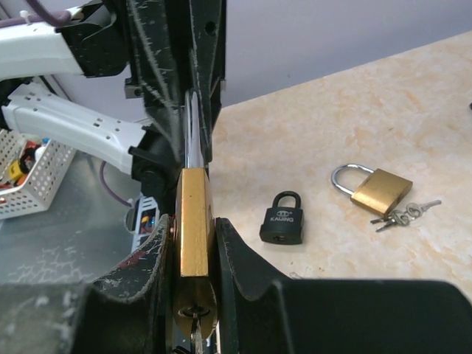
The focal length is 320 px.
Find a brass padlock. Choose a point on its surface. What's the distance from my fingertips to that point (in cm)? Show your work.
Where the fingertips would meet: at (201, 223), depth ≈ 14.9 cm
Brass padlock: at (380, 192), depth ≈ 42.7 cm
Ahead = object depth − fingertip depth = 42.7 − 14.9 = 27.8 cm
Right of the fingertips ≈ 23.3 cm
Down from the fingertips ≈ -0.3 cm
Total distance = √(ahead² + right² + down²) = √(27.8² + 23.3² + (-0.3)²) = 36.3 cm
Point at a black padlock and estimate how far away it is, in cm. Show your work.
Position in the image: (282, 225)
Edge pixels: (265, 216), (303, 219)
Span in the image = √((303 − 265)² + (219 − 216)²) = 38 px
Real span ≈ 5.2 cm
Distance = focal length × real span / span in the image = 320 × 5.2 / 38 = 43.8 cm
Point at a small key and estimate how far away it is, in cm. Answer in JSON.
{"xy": [415, 209], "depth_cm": 41.0}
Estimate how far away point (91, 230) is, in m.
0.585
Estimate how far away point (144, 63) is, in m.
0.200
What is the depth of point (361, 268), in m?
0.386
